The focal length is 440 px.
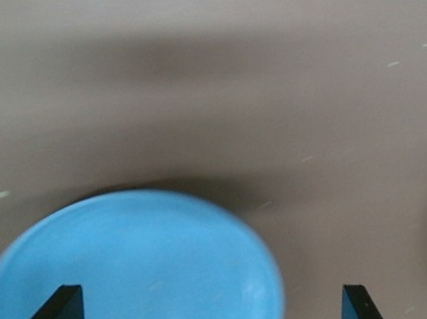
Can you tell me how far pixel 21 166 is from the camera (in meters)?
0.297

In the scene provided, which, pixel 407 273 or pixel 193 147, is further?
pixel 407 273

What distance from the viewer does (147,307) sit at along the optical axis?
0.333 metres

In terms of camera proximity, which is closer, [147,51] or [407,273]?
[147,51]

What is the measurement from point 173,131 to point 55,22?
10.1cm

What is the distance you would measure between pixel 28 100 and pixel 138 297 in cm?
15.9

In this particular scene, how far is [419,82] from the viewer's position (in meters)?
0.309

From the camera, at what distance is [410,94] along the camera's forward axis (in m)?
0.311

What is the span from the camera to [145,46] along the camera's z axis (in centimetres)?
28.0

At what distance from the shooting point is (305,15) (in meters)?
0.284

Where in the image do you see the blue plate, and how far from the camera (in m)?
[137,289], 0.327 m

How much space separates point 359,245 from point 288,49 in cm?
16.8

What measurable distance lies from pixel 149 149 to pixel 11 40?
0.356ft

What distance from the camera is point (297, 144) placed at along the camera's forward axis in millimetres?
314

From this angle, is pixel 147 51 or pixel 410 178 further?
pixel 410 178

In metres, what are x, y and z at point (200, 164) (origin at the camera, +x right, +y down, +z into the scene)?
(-0.009, 0.003, 0.310)

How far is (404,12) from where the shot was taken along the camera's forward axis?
291mm

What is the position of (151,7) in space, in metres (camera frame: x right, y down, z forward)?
(-0.039, -0.096, 0.273)
